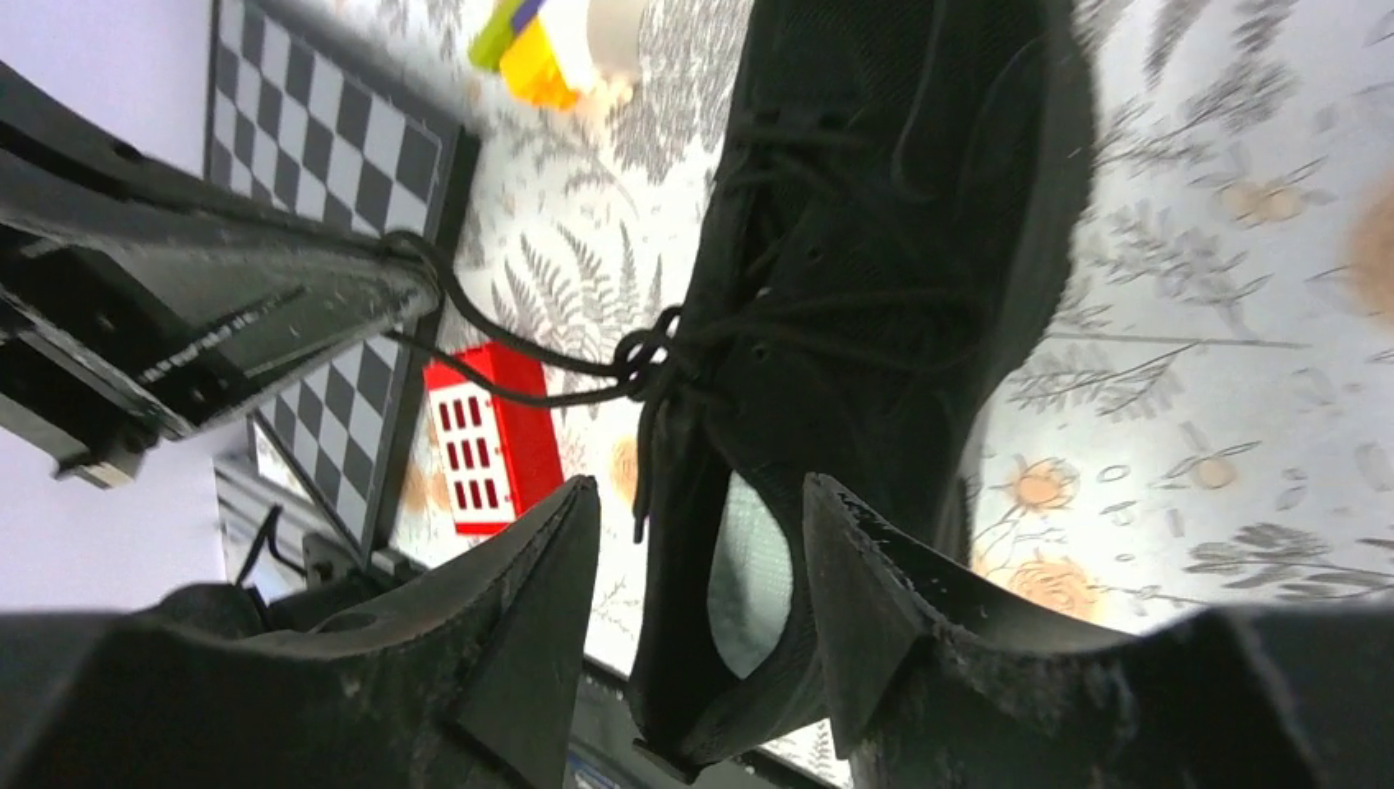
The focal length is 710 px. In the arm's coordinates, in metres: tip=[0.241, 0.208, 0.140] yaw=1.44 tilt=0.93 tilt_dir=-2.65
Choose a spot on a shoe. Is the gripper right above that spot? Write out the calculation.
Shoe: at (898, 201)
Going straight down, the gripper lands at: (807, 450)
Error right in the image ≈ 0.013 m
Error up in the image ≈ 0.064 m
Image right, in the arm's axes = (cos(yaw), sin(yaw)) = (cos(1.44), sin(1.44)) = (0.130, 0.991)
Image up, in the arm's axes = (-sin(yaw), cos(yaw)) = (-0.991, 0.130)
Move = error right × image right + error up × image up = 0.013 × (0.130, 0.991) + 0.064 × (-0.991, 0.130) = (-0.062, 0.021) m
Goal = tip + move = (0.241, 0.208) + (-0.062, 0.021) = (0.179, 0.229) m
Length of the move = √((-0.062)² + 0.021²) = 0.065 m
Lined up (within 0.02 m)? 0.065 ≥ 0.02, so no
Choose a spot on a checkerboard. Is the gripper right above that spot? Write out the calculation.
Checkerboard: at (331, 143)
Going straight down, the gripper lands at: (807, 450)
Error right in the image ≈ -0.376 m
Error up in the image ≈ 0.131 m
Image right, in the arm's axes = (cos(yaw), sin(yaw)) = (cos(1.44), sin(1.44)) = (0.130, 0.991)
Image up, in the arm's axes = (-sin(yaw), cos(yaw)) = (-0.991, 0.130)
Move = error right × image right + error up × image up = -0.376 × (0.130, 0.991) + 0.131 × (-0.991, 0.130) = (-0.179, -0.356) m
Goal = tip + move = (0.241, 0.208) + (-0.179, -0.356) = (0.062, -0.148) m
Length of the move = √((-0.179)² + (-0.356)²) = 0.398 m
Lined up (within 0.02 m)? 0.398 ≥ 0.02, so no
